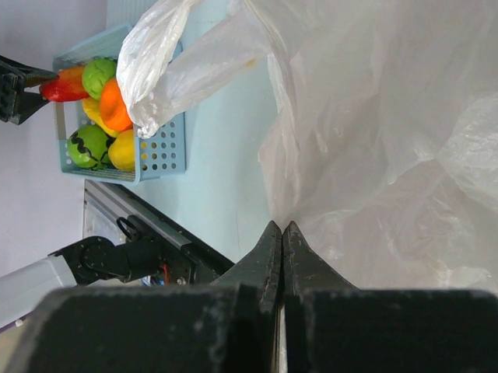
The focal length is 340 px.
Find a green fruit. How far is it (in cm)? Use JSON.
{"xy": [99, 71], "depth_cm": 53.6}
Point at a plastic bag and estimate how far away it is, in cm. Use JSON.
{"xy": [436, 148], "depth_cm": 27.3}
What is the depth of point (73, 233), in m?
0.776
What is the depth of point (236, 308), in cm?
3.3
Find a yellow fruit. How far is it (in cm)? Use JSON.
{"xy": [122, 148], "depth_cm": 51.1}
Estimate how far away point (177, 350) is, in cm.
3.1
